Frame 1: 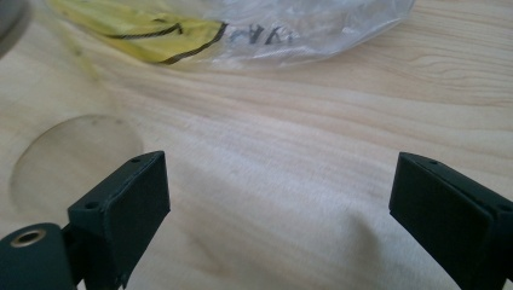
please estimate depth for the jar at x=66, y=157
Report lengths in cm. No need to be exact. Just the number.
13
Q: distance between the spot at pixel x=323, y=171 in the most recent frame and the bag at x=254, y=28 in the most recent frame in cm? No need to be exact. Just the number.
10
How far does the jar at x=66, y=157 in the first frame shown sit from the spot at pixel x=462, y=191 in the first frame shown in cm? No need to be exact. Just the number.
16
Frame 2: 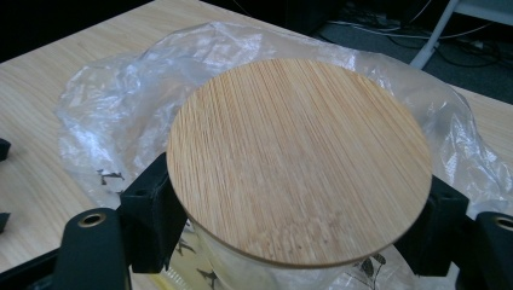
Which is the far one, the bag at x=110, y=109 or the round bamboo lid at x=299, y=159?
bag
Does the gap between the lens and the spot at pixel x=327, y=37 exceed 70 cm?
yep
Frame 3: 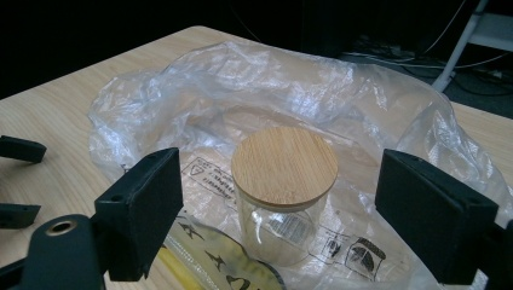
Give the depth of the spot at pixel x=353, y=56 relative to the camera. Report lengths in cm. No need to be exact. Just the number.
192
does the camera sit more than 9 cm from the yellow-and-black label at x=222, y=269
yep
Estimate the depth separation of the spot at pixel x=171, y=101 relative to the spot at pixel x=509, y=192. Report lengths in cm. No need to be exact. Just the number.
14
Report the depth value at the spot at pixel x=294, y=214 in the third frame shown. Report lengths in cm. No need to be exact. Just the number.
15
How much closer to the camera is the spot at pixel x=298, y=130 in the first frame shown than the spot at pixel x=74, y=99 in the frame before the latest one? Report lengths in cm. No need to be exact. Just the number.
7
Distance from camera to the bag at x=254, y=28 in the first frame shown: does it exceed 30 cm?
nope
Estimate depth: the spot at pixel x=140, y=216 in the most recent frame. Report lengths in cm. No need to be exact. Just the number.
7
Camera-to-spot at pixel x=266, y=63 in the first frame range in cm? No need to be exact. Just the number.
16
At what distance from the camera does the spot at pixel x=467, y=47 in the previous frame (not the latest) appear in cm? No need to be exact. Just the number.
164
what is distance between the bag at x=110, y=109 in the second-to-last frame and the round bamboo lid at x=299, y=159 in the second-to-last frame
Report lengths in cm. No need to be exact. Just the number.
21
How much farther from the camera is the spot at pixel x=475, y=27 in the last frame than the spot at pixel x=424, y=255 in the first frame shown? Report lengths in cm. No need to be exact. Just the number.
124
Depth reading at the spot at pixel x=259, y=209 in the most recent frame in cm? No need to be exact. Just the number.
16
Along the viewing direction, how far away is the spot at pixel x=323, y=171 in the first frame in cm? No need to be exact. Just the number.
12
